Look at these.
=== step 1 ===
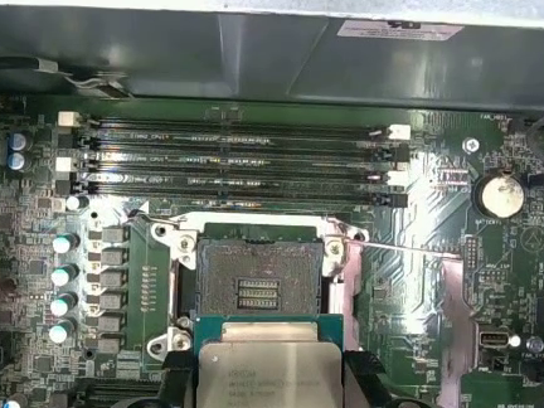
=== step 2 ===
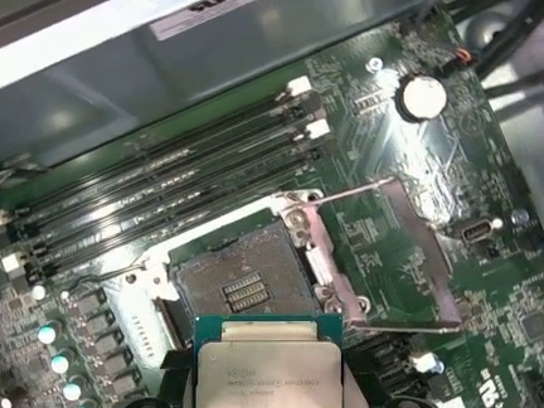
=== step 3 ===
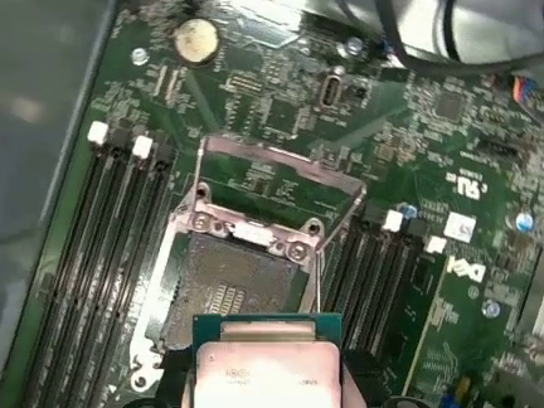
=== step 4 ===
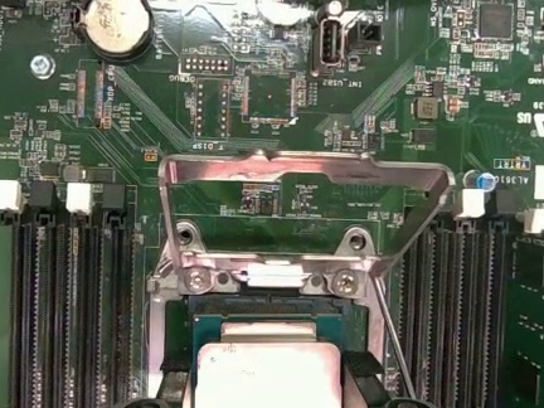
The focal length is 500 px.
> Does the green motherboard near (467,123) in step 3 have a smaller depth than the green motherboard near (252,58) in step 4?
nope
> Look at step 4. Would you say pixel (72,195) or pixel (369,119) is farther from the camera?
pixel (369,119)
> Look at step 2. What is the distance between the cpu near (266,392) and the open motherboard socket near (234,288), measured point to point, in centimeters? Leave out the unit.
9.5
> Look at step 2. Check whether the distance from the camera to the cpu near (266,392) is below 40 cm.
yep
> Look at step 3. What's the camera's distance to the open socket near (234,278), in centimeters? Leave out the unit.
23.5
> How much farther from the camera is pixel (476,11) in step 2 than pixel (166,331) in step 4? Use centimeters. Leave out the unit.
9.7
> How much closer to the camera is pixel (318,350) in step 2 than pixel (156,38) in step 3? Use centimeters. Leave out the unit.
8.2
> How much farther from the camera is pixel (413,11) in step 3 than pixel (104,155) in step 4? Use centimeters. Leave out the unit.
9.5
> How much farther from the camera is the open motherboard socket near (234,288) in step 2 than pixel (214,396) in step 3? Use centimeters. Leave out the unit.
9.7
